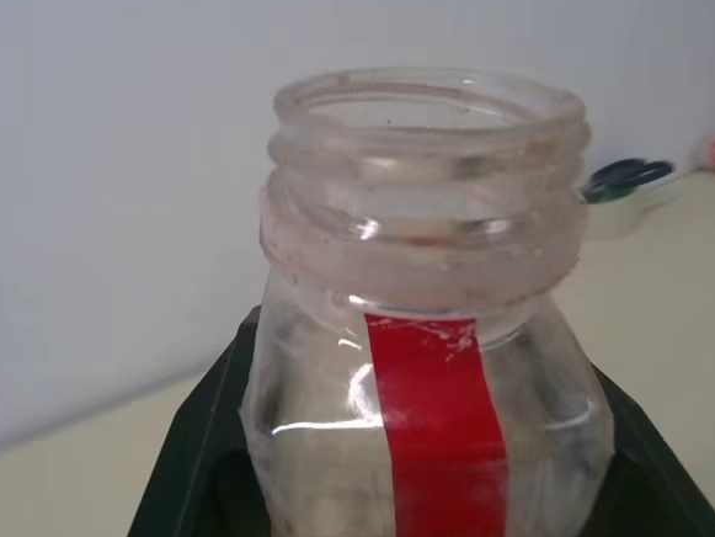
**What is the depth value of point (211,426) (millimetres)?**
65 mm

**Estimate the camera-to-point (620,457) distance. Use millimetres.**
67 mm

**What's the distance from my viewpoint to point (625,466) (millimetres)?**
66 mm

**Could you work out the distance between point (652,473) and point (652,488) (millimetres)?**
2 mm

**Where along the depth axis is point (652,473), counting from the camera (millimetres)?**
64 mm

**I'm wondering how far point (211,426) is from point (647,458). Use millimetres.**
59 mm

